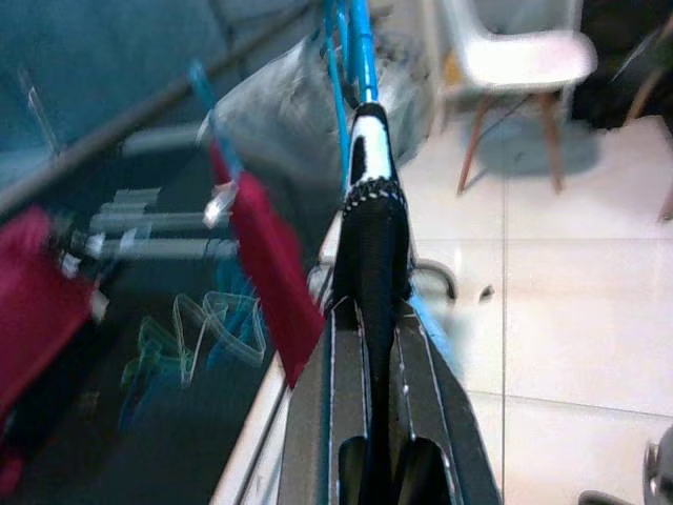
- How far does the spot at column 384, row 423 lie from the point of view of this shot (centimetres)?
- roughly 7.4 centimetres
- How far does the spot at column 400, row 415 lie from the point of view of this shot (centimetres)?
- roughly 7.0 centimetres
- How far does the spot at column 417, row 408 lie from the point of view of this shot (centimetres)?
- roughly 6.9 centimetres
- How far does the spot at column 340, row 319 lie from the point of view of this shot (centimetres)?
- roughly 8.4 centimetres
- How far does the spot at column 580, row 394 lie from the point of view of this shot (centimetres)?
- roughly 93.7 centimetres
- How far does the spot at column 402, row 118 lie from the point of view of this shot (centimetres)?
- roughly 68.5 centimetres
